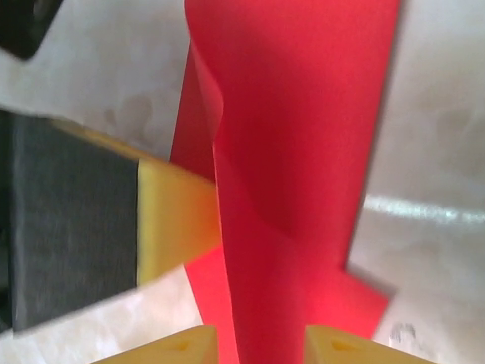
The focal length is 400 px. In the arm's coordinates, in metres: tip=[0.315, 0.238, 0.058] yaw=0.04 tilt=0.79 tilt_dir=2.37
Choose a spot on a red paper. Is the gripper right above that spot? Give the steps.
Red paper: at (287, 67)
Spot straight below the gripper: (344, 308)
Offset right in the image ≈ -0.019 m
Offset up in the image ≈ 0.088 m
Image right, in the arm's axes = (cos(yaw), sin(yaw)) = (cos(0.04), sin(0.04)) = (0.999, 0.040)
Image up, in the arm's axes = (-sin(yaw), cos(yaw)) = (-0.040, 0.999)
Move = offset right · image right + offset up · image up = -0.019 · (0.999, 0.040) + 0.088 · (-0.040, 0.999) = (-0.023, 0.087) m
New position = tip + move = (0.315, 0.238) + (-0.023, 0.087) = (0.292, 0.325) m
Distance to move = √((-0.023)² + 0.087²) = 0.090 m
Lined up (within 0.02 m)? 0.090 ≥ 0.02, so no
